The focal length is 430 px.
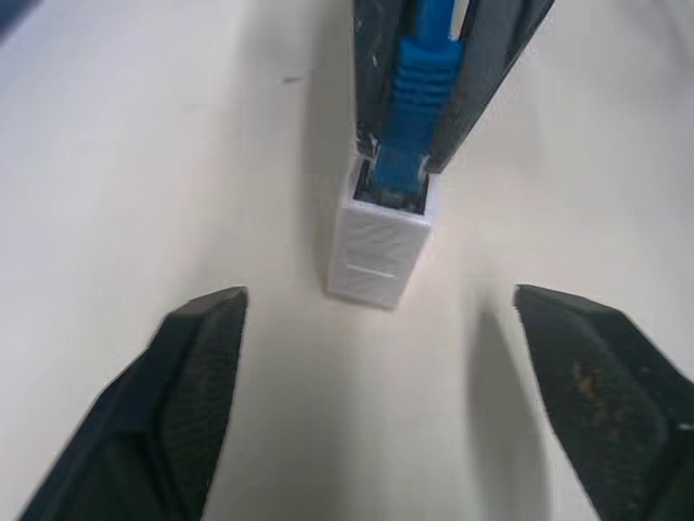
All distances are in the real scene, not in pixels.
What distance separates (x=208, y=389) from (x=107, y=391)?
0.053ft

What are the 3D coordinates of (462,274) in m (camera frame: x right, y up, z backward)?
(0.031, -0.003, -0.117)

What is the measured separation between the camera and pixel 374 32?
69 mm

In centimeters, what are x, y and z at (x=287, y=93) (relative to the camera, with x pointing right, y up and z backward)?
(-2.0, 5.7, -14.3)

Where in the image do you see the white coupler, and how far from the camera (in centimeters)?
[380,244], 9.4 centimeters

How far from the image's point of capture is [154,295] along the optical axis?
0.361 ft

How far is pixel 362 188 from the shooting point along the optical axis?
89mm

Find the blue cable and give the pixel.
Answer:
(422, 98)

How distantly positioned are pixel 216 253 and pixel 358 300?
0.041m

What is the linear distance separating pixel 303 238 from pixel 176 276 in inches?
1.39

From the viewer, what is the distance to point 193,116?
13.5cm

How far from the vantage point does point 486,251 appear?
0.120m

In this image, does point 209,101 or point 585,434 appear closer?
point 585,434

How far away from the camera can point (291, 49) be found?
0.501ft

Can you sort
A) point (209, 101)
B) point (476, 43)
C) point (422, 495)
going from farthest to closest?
point (209, 101) → point (422, 495) → point (476, 43)

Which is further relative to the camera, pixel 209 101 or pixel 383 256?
pixel 209 101

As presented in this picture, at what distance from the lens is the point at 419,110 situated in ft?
0.244

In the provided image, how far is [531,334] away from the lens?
97 millimetres

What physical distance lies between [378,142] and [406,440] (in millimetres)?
67
